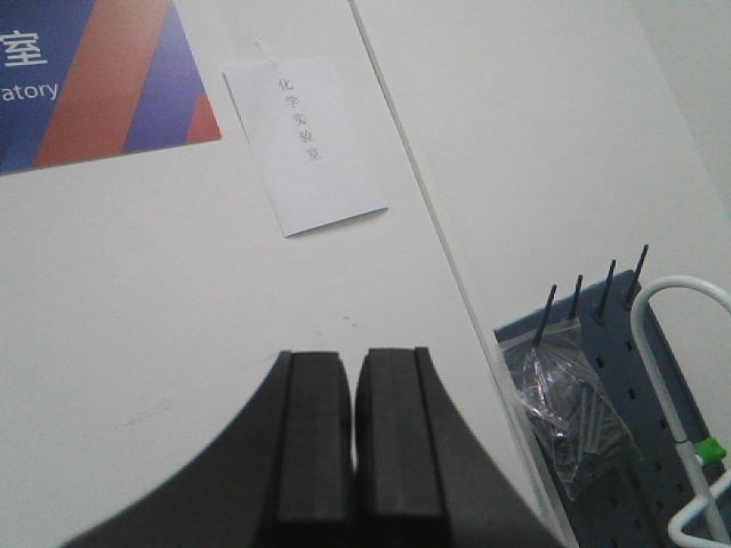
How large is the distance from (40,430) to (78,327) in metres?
0.133

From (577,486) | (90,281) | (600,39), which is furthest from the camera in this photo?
(600,39)

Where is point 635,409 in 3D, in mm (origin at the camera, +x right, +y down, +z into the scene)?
(551, 314, 1102)

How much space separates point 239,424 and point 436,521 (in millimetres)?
34

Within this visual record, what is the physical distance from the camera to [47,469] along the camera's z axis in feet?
2.252

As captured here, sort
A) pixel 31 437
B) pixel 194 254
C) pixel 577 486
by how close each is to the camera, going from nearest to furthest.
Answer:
pixel 31 437 → pixel 194 254 → pixel 577 486

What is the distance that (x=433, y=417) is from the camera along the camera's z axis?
88 millimetres

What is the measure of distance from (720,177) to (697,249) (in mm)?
208

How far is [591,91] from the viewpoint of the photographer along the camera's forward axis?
133.2 cm

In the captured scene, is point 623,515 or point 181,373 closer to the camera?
point 181,373

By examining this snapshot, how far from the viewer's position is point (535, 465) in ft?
3.246

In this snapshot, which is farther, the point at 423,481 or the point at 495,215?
the point at 495,215

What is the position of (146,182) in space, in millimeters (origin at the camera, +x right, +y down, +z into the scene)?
(-304, -97, 841)

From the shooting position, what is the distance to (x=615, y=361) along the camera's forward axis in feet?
3.652

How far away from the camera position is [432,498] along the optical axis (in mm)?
71

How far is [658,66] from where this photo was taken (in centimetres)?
146.9

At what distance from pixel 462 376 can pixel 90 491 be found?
59.6 centimetres

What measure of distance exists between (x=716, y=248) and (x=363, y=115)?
957 millimetres

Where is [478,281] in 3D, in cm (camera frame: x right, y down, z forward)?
(23.6, 6.3, 105.4)

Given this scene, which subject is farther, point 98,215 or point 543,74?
point 543,74

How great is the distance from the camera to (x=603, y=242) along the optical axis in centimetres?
121.9

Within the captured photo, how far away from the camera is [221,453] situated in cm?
7.8

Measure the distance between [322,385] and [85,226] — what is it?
2.567 feet
